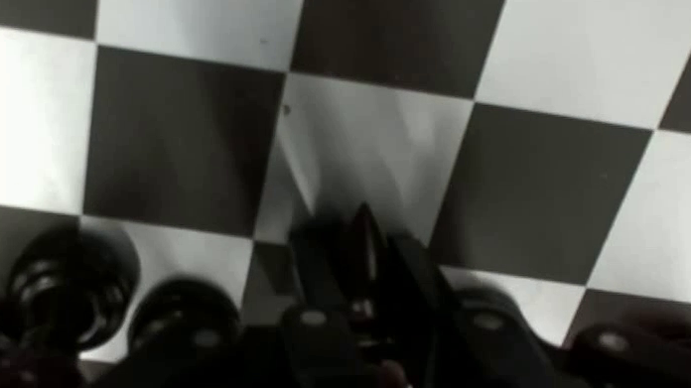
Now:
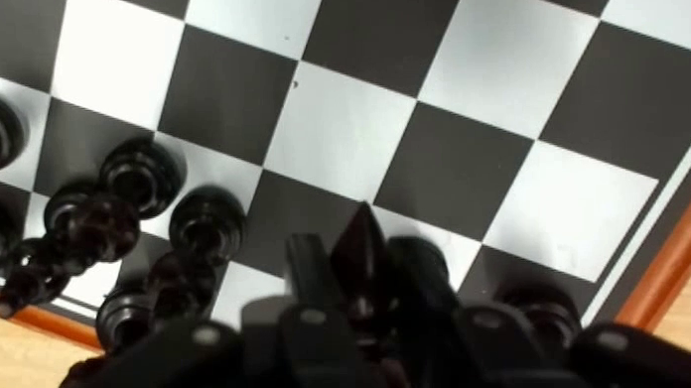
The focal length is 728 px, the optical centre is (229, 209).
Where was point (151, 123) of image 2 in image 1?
[71, 204]
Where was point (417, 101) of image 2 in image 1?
[475, 103]
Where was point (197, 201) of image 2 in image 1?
[162, 306]
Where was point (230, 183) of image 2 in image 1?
[208, 270]
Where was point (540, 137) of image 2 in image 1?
[661, 125]
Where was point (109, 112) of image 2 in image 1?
[3, 199]
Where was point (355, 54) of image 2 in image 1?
[372, 49]
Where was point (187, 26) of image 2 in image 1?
[101, 48]
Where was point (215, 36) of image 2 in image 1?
[150, 56]
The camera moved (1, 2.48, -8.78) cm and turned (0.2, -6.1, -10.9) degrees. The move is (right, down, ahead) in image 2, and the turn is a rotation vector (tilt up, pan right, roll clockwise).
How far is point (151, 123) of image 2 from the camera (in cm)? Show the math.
In image 1: (71, 204)
Lens distortion: small
Without the rotation = (71, 204) rotated by (-0.2, 6.1, 10.9) degrees = (154, 185)
Disparity in y = 185 - 123 = 62 px
Pixels from centre = 185 - 209 = -24 px
Depth = (focal length * move down - pixels from centre * move ahead) / disparity = (728 * 2.48 - (-24) * (-8.78)) / 62 = (1805.44 - 210.72) / 62 = 1594.72 / 62 = 25.7 cm
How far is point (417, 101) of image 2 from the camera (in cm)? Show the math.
In image 1: (475, 103)
Lens distortion: small
Without the rotation = (475, 103) rotated by (-0.2, 6.1, 10.9) degrees = (581, 159)
Disparity in x = 581 - 417 = 164 px
Pixels from centre = 581 - 229 = 352 px
Depth = (focal length * move right - pixels from centre * move ahead) / disparity = (728 * 1 - 352 * (-8.78)) / 164 = (728 - (-3090.56)) / 164 = 3818.56 / 164 = 23.3 cm
